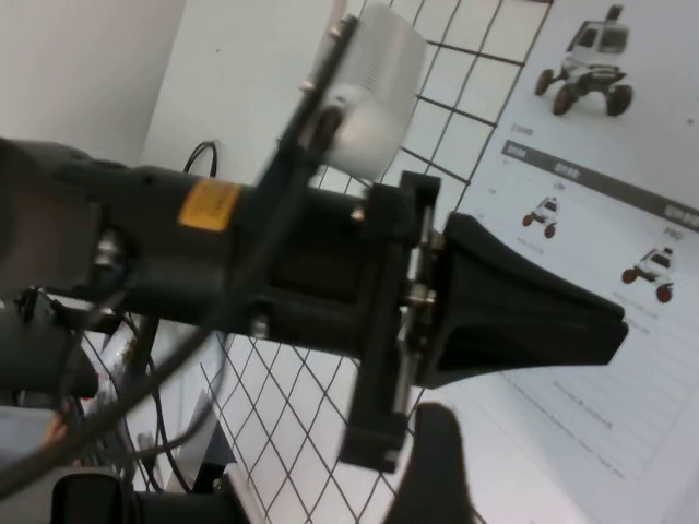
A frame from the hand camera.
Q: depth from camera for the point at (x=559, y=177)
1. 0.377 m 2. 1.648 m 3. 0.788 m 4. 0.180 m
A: 1
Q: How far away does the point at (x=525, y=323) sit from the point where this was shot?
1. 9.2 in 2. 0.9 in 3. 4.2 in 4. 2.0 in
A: 1
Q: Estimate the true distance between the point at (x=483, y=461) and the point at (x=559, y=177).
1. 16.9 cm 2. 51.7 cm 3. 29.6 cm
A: 1
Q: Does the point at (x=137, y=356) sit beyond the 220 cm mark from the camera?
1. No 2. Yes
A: 1
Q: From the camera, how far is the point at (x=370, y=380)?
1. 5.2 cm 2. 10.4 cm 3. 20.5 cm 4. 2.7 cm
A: 3
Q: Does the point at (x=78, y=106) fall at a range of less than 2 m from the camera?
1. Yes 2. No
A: 1
